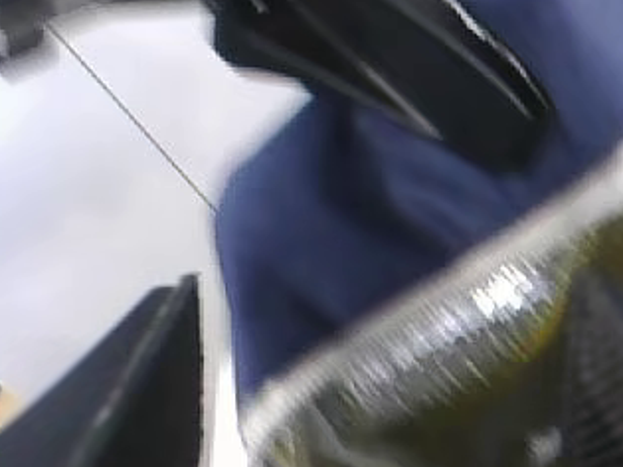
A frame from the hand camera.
Q: If I'm looking through this camera, how far away is point x=48, y=230?
A: Roughly 130.4 cm.
Q: From where this photo was taken, how far away is point x=70, y=196?
A: Roughly 127.6 cm.
Q: Would you say point x=515, y=151 is behind point x=24, y=313, depth-wise, from the camera's view?
A: No.
